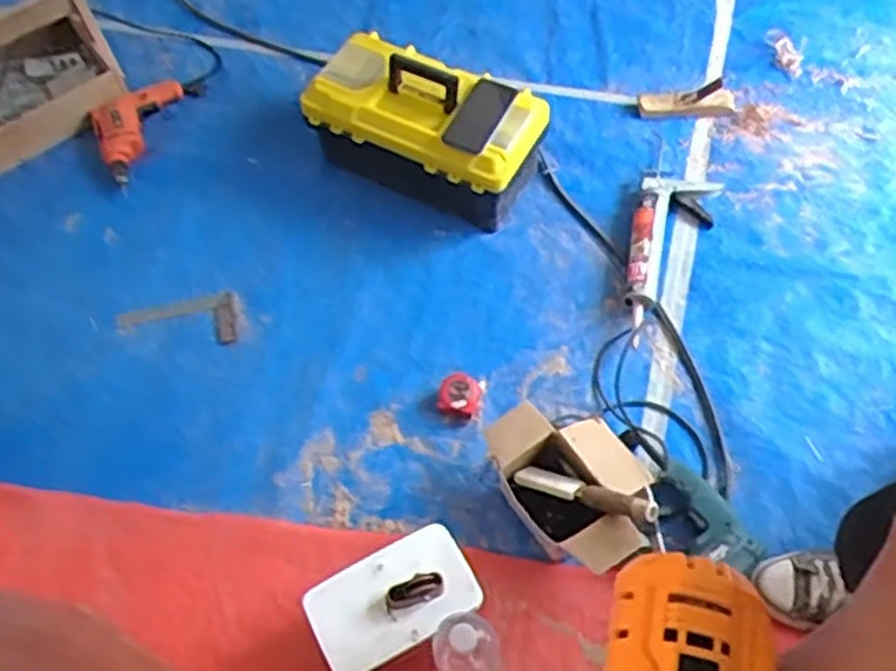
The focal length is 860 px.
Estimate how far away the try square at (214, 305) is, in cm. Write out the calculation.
Opposite edges: (119, 330), (241, 304)
Actual size ≈ 21.4 cm
Apparent size = √((241 - 119)² + (330 - 304)²) = 125 px
Depth = focal length × actual size / apparent size = 860 × 21.4 / 125 = 147.2 cm
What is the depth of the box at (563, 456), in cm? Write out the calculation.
Opposite edges: (516, 405), (634, 555)
Actual size ≈ 28.2 cm
Apparent size = √((634 - 516)² + (555 - 405)²) = 191 px
Depth = focal length × actual size / apparent size = 860 × 28.2 / 191 = 127.0 cm
